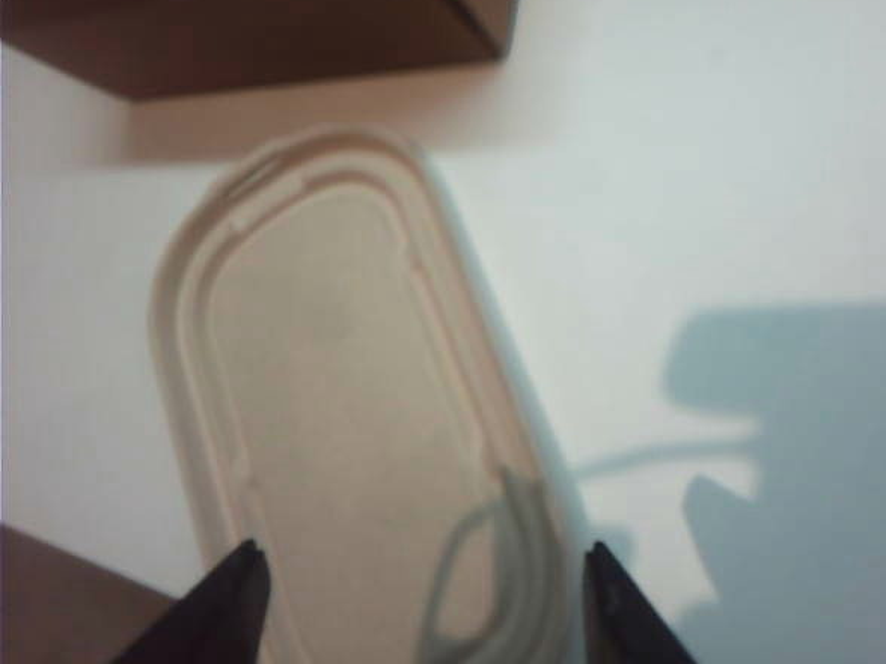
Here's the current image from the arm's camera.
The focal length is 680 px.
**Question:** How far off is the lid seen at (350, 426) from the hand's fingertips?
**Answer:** 0.128 metres

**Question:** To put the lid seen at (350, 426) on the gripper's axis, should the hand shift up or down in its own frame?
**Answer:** down

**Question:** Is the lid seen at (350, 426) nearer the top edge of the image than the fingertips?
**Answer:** yes

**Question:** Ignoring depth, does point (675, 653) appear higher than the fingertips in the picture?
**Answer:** no

